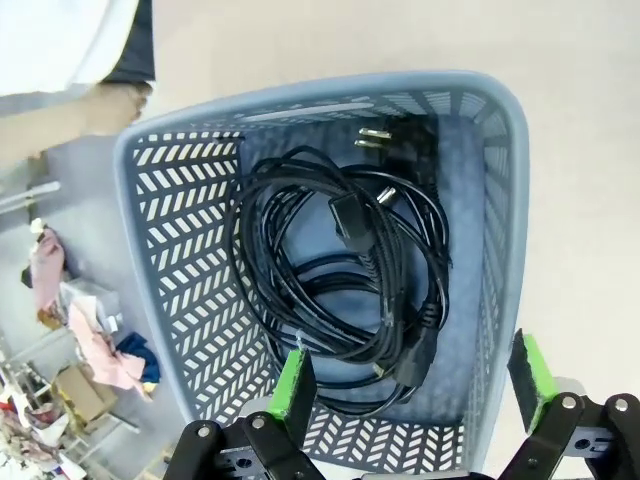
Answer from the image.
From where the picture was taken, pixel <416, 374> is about 23 cm away.
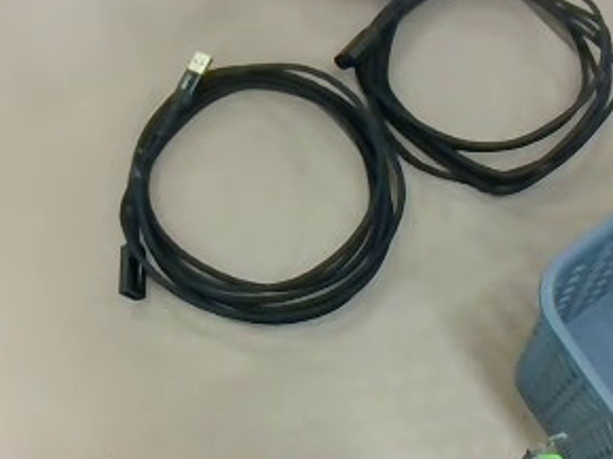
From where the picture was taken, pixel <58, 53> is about 52 cm away.
